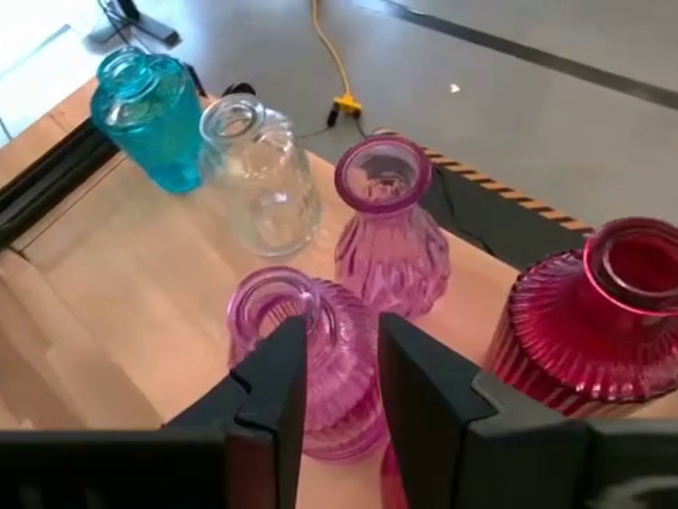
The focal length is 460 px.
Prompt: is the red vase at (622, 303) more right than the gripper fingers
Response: Yes.

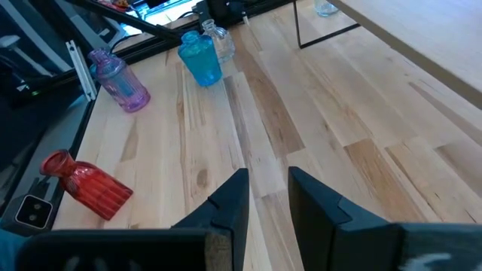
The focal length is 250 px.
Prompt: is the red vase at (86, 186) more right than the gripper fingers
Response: No.

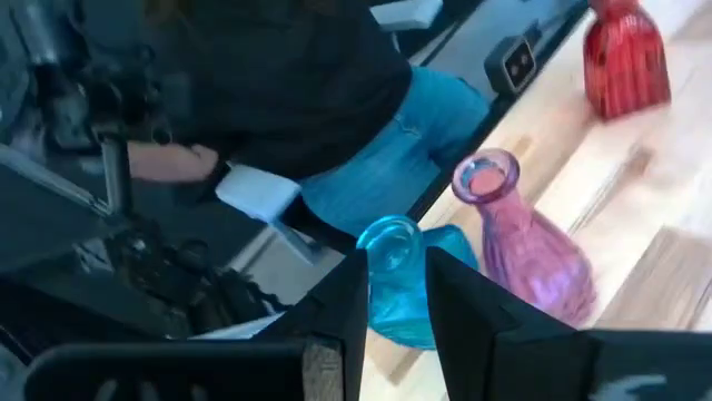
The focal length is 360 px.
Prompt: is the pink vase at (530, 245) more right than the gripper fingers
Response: Yes.

